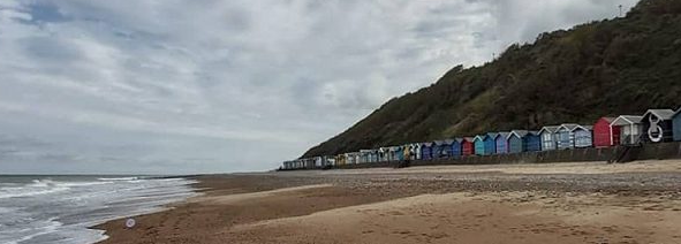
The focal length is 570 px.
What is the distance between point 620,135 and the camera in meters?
46.1

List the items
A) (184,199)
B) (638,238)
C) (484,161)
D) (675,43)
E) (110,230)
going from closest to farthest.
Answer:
1. (638,238)
2. (110,230)
3. (184,199)
4. (484,161)
5. (675,43)

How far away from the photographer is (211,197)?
1211 inches

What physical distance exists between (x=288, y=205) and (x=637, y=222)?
508 inches

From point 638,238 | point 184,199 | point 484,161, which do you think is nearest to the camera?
point 638,238

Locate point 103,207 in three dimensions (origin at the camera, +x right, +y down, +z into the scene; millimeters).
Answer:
(-10768, 3899, 25966)

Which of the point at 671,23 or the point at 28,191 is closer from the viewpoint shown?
the point at 28,191

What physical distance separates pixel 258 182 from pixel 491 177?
102 feet

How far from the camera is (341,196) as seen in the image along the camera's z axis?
2248 centimetres

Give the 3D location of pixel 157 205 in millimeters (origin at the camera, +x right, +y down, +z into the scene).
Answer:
(-8251, 3767, 25779)

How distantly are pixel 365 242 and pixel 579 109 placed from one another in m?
69.9

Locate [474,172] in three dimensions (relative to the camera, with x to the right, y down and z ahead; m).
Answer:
(9.76, 3.66, 41.78)

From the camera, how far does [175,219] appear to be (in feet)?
57.1

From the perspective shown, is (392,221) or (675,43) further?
(675,43)

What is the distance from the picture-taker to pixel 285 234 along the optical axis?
451 inches

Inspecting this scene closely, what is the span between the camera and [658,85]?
63.4 meters

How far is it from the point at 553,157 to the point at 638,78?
29.5 m

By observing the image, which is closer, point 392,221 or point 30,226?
point 392,221

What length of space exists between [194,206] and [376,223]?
43.7ft

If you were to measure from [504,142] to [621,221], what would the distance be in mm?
55812

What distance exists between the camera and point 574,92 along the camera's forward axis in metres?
77.3

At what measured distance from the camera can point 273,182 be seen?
52.8m

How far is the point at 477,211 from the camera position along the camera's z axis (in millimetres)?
12590
